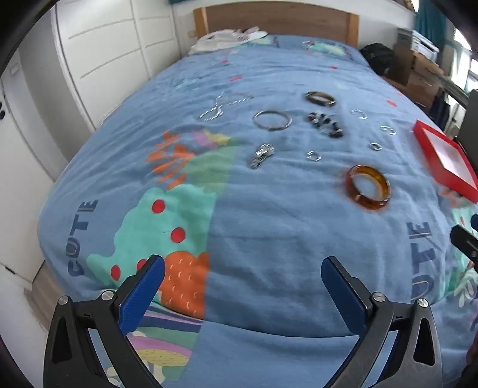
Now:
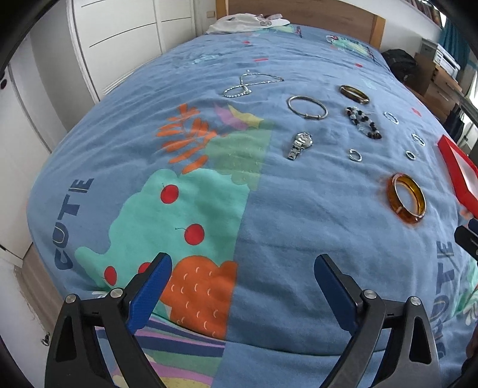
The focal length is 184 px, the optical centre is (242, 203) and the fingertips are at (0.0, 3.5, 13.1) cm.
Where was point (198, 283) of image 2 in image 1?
[181, 271]
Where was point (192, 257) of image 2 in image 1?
[176, 252]
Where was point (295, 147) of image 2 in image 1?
[257, 157]
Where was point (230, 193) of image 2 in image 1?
[202, 201]
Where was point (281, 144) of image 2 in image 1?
[245, 157]
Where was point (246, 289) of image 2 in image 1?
[217, 273]
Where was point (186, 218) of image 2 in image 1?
[171, 223]
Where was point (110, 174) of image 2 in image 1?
[112, 195]
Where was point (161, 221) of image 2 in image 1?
[153, 227]
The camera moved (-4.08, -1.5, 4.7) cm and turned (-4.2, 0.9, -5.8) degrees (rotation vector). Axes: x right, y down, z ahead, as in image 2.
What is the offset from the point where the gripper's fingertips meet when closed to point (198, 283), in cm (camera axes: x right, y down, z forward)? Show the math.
In image 1: (181, 271)
Lens distortion: small
Without the rotation = (181, 271) rotated by (4.2, -0.9, 5.8) degrees = (173, 250)
Disparity in y = 250 - 283 = -33 px
Pixels from centre = 250 - 203 = 47 px
Depth = (focal length × move down - pixels from centre × move ahead) / disparity = (184 × (-1.5) - 47 × 4.7) / (-33) = (-276 - 220.9) / (-33) = -496.9 / (-33) = 15.1 cm
Right of the camera ≈ -4.0 cm
Down from the camera ≈ 7.3 cm
From the fingertips = (right, down, depth) - fingertips = (-4.0, 7.3, 15.1) - (0.0, 3.5, 13.1) = (-4.0, 3.8, 2.0) cm
Between the fingers? no
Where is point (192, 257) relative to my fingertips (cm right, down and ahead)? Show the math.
In image 1: (176, 252)
Lens distortion: small
Without the rotation = (176, 252) rotated by (4.2, -0.9, 5.8) degrees = (170, 231)
Disparity in y = 231 - 257 = -26 px
Pixels from centre = 231 - 203 = 28 px
Depth = (focal length × move down - pixels from centre × move ahead) / disparity = (184 × (-1.5) - 28 × 4.7) / (-26) = (-276 - 131.6) / (-26) = -407.6 / (-26) = 15.7 cm
Right of the camera ≈ -4.5 cm
Down from the camera ≈ 4.9 cm
From the fingertips = (right, down, depth) - fingertips = (-4.5, 4.9, 15.7) - (0.0, 3.5, 13.1) = (-4.5, 1.4, 2.6) cm
Between the fingers? no
